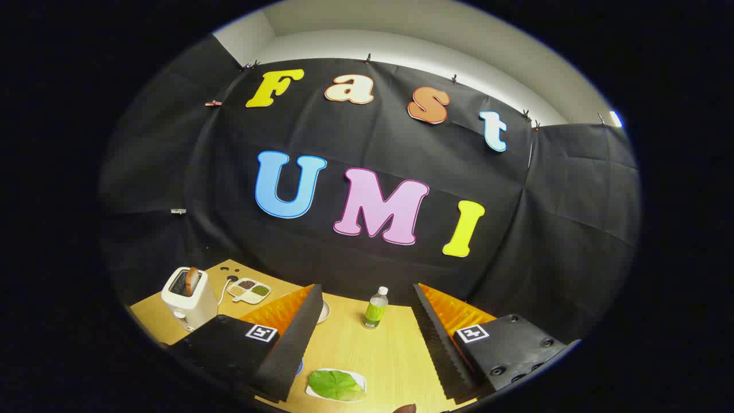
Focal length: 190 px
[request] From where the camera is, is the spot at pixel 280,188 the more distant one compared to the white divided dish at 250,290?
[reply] Yes.
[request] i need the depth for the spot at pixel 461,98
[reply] 736 millimeters.
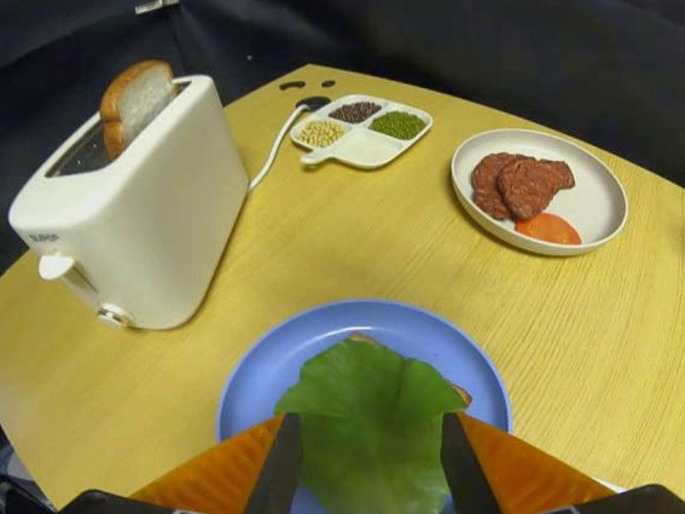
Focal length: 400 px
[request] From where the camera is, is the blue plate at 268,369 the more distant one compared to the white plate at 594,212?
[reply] No.
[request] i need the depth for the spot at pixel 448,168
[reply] 444 millimeters.
